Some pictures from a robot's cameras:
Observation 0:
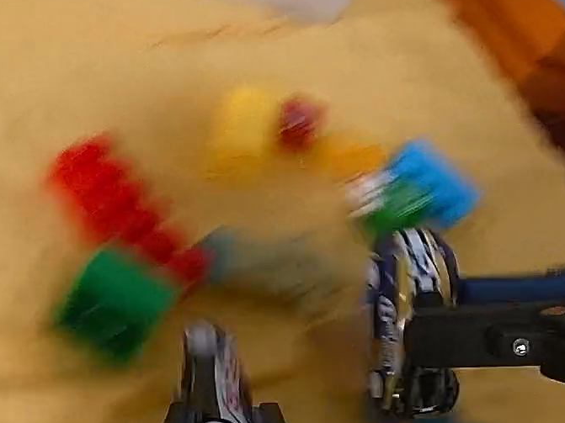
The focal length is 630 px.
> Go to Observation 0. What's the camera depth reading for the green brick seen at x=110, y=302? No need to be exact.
The depth is 20 cm.
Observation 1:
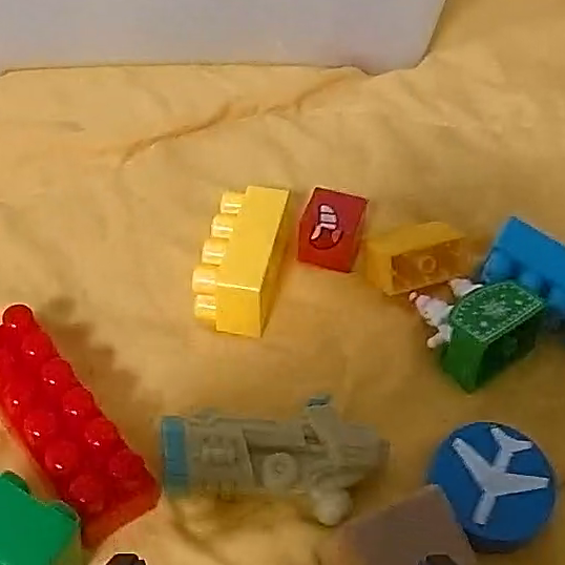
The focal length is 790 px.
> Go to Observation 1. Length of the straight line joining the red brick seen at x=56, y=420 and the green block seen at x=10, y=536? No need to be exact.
roughly 4 cm
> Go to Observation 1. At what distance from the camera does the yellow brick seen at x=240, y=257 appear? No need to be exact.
Around 25 cm.
